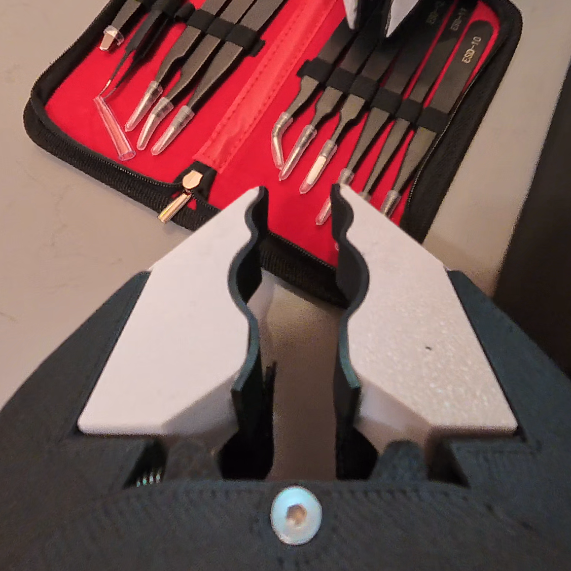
Question: Judging from the image, how far is the spot at (4, 29) from the spot at (57, 217) in millimeters? Digits only.
Answer: 115

Question: Depth ordering question: the spot at (301, 235) in front of the spot at (371, 390) relative to the camera?
Answer: Nope

Question: What is the depth value of the spot at (57, 217) in millimeters? Digits only.
Answer: 181

Question: Please give distance of the spot at (371, 390) from the spot at (301, 235). Measure in millimeters. Digits only.
Answer: 101

Question: I'd like to know the distance between the spot at (483, 127) and the spot at (112, 127). Measure in millimeters. Digits only.
Answer: 165

Question: please estimate depth for the spot at (4, 29)
Measure in millimeters. Digits only.
Answer: 202

Question: So how far away from us is the spot at (112, 127) in this picture in millimeters? Digits only.
Answer: 175

Question: From the camera's point of view, is the spot at (283, 92) more than 73 millimetres away?
Answer: Yep

